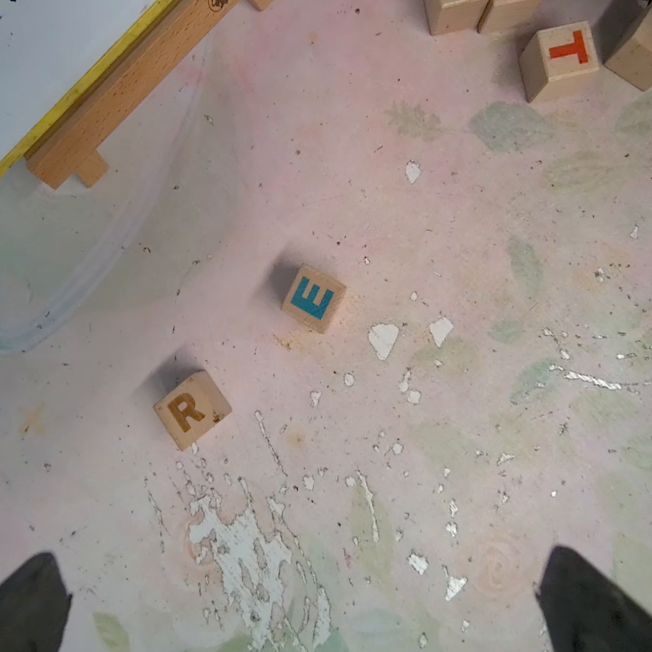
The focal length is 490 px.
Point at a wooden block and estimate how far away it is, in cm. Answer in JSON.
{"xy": [194, 407], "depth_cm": 27.7}
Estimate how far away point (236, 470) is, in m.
0.302
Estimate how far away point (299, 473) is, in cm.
29.9
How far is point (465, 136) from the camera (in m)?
0.304
